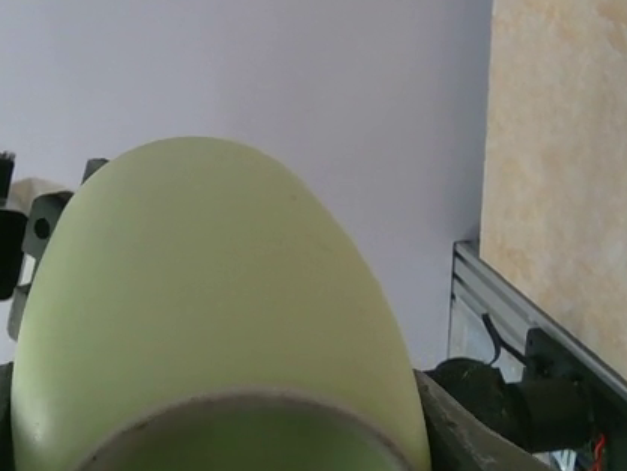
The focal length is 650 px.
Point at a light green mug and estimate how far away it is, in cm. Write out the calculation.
Position in the image: (224, 461)
Opposite edges: (12, 390), (415, 390)
Apparent span = 415 - 12 = 403 px
Real span ≈ 6.5 cm
Depth = focal length · real span / apparent span = 650 · 6.5 / 403 = 10.5 cm
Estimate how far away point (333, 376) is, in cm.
9.3
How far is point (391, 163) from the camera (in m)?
0.78
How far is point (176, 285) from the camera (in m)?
0.10
